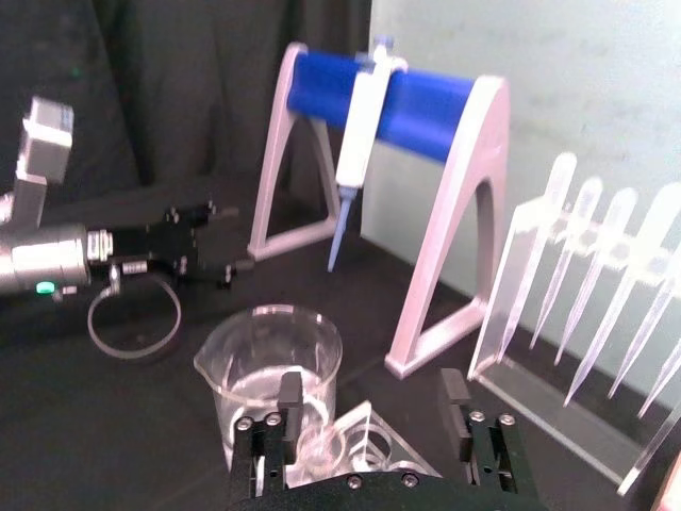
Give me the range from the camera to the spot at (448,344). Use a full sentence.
In camera coordinates, the spot at (448,344) has a depth of 46.1 cm.
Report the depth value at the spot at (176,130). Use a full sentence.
In camera coordinates, the spot at (176,130) has a depth of 79.9 cm.
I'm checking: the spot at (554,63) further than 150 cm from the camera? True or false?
false
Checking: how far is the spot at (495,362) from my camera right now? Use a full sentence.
The spot at (495,362) has a depth from the camera of 43.0 cm.
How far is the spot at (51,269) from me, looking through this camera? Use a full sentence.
From where the picture was taken, the spot at (51,269) is about 35.9 cm away.
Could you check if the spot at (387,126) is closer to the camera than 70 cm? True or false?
true
